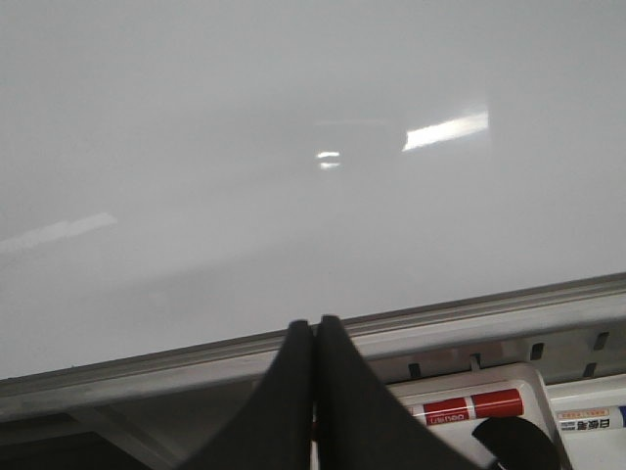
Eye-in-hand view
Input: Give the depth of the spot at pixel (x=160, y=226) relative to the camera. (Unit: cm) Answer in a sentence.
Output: The depth of the spot at pixel (x=160, y=226) is 21.4cm.
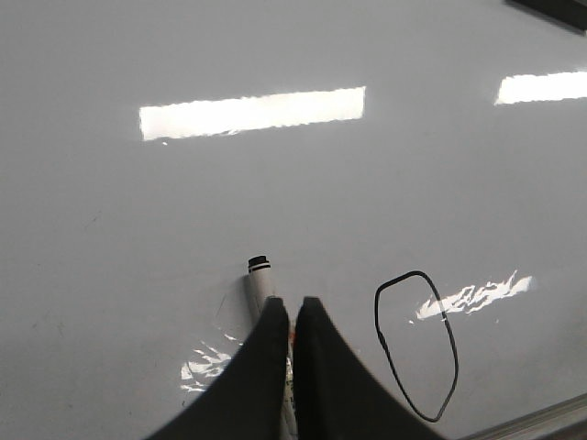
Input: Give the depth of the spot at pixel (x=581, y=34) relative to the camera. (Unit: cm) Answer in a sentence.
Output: The depth of the spot at pixel (x=581, y=34) is 53.4cm.
